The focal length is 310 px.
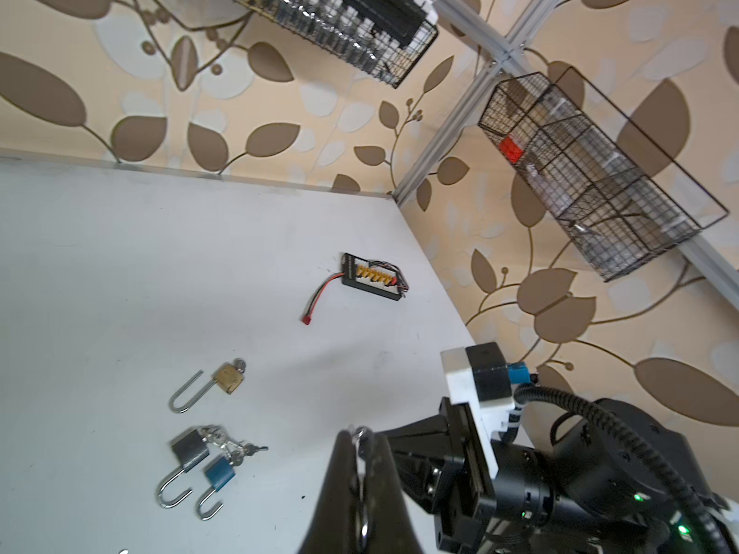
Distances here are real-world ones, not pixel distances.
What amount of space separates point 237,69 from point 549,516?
0.653m

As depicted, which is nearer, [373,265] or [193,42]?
[193,42]

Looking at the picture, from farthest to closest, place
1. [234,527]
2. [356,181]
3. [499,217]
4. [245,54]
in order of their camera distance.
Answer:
[356,181], [499,217], [245,54], [234,527]

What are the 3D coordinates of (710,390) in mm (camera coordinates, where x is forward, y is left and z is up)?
(512, -552, -172)

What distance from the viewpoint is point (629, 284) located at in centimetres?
58.0

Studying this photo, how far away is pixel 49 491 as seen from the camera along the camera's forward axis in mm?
282

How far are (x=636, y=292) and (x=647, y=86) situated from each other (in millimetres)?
334

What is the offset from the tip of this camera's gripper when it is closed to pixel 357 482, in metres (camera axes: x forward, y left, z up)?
(-0.017, 0.001, 0.003)

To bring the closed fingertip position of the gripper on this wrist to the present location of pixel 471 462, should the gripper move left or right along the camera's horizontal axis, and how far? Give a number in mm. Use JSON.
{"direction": "right", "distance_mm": 84}

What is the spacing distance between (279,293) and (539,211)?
576 mm

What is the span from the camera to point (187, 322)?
16.76 inches

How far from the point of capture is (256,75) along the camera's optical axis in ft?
1.686

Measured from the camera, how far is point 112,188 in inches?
18.65

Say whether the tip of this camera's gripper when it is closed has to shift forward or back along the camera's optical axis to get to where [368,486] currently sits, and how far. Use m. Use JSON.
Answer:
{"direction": "back", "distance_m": 0.022}

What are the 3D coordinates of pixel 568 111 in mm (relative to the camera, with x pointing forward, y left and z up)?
(602, -382, 297)

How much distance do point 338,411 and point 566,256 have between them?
1.788 feet

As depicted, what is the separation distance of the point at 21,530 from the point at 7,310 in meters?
0.210

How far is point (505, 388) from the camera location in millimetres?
225

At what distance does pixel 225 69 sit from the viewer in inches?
19.18

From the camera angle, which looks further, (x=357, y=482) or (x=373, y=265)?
(x=373, y=265)

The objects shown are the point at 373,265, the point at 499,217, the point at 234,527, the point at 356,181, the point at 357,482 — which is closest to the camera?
the point at 357,482

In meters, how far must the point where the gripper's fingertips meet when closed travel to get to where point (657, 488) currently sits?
0.213

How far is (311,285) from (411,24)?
0.396 metres

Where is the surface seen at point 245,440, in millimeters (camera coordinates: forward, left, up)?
(387, 157, -192)

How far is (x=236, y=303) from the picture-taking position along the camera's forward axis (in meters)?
0.479

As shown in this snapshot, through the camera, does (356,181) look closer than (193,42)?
No

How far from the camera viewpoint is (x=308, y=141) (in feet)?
2.181
